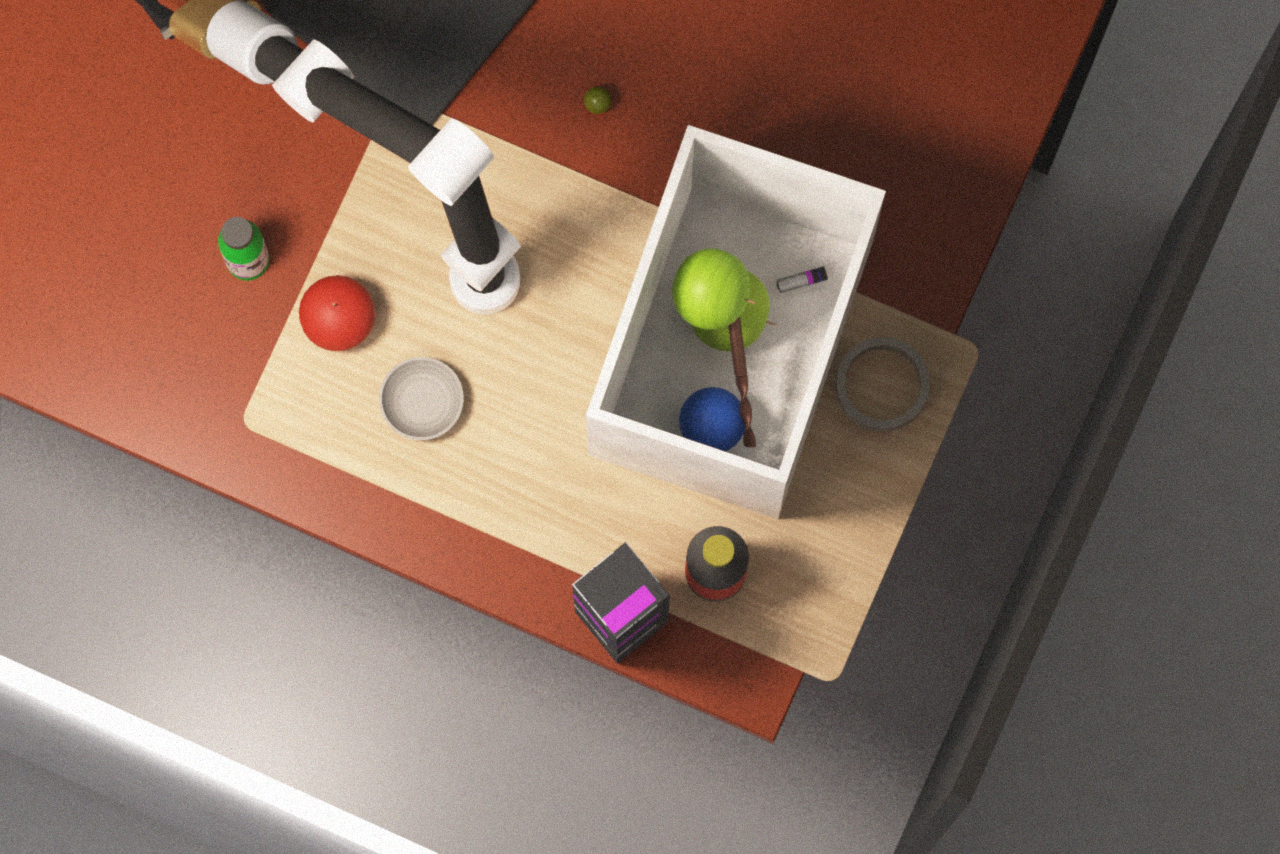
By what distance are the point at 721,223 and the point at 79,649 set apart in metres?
1.21

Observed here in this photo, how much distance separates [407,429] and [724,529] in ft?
1.14

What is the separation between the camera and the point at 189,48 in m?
4.45

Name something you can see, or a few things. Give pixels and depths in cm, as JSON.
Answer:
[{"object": "ball", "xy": [712, 418], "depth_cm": 430.8}]

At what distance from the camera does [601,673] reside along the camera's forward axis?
205.70 inches

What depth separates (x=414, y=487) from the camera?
4.37 metres

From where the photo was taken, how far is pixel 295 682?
5.22 metres

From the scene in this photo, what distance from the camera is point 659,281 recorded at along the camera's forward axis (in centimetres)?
440.0

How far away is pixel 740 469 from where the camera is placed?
13.632ft

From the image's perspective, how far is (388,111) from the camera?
403.3 centimetres

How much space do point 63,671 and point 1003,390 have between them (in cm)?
117.8

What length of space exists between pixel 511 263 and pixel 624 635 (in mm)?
430

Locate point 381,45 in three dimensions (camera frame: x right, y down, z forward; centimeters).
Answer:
(-26.2, -38.6, 443.2)

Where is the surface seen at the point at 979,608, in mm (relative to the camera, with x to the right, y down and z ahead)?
(406, 217, 5240)

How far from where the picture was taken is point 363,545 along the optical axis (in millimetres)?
4358
